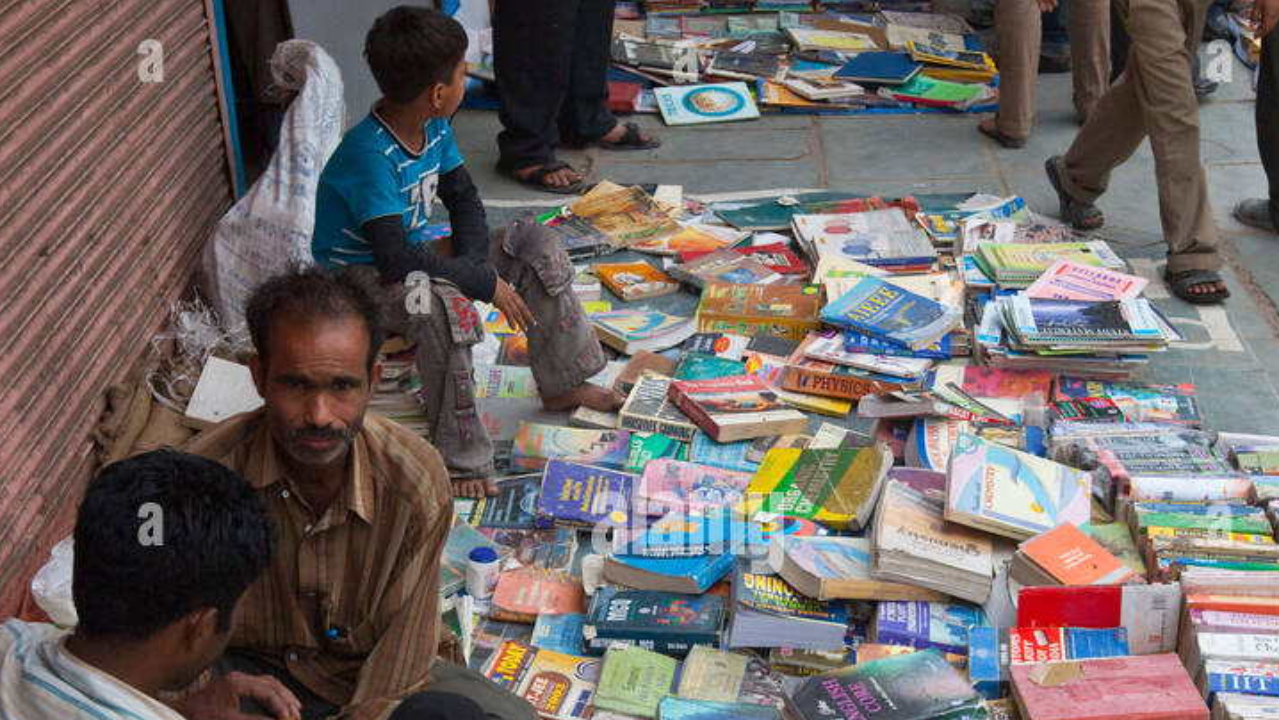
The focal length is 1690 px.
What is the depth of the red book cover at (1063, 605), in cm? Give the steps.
Opposite edges: (1016, 607), (1120, 607)
Physical size ≈ 18.2 cm
Size in pixels = 1120 − 1016 = 104 px
Depth = focal length × physical size / size in pixels = 1690 × 18.2 / 104 = 295.8 cm
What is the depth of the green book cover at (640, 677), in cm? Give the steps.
Opposite edges: (599, 673), (672, 688)
Physical size ≈ 13.1 cm
Size in pixels = √((672 − 599)² + (688 − 673)²) = 75 px
Depth = focal length × physical size / size in pixels = 1690 × 13.1 / 75 = 295.2 cm
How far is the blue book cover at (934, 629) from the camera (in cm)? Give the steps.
Opposite edges: (875, 608), (981, 625)
Physical size ≈ 19.6 cm
Size in pixels = √((981 − 875)² + (625 − 608)²) = 107 px
Depth = focal length × physical size / size in pixels = 1690 × 19.6 / 107 = 309.6 cm
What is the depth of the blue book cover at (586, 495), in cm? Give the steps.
Opposite edges: (539, 492), (633, 491)
Physical size ≈ 19.5 cm
Size in pixels = √((633 − 539)² + (492 − 491)²) = 94 px
Depth = focal length × physical size / size in pixels = 1690 × 19.5 / 94 = 350.6 cm
